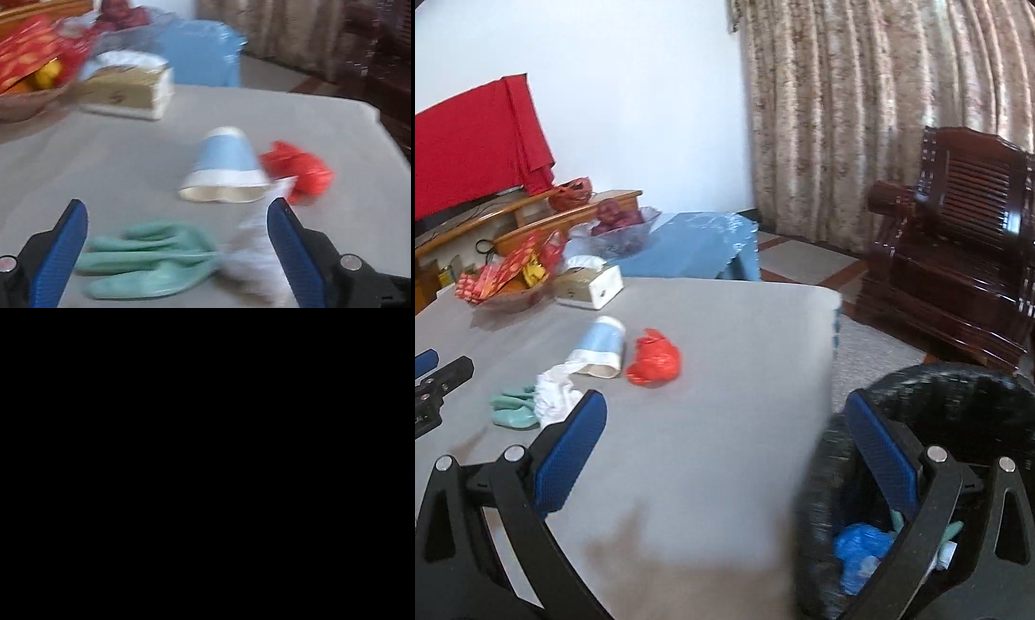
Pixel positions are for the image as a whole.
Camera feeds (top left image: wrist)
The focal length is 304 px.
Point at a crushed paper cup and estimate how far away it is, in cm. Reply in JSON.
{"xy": [221, 168], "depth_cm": 29.6}
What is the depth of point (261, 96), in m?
0.514
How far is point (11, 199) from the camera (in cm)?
29.3
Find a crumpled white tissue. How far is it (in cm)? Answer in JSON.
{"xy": [255, 260], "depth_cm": 18.6}
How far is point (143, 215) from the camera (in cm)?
28.7
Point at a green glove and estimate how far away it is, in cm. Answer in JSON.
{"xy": [147, 262], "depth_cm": 21.9}
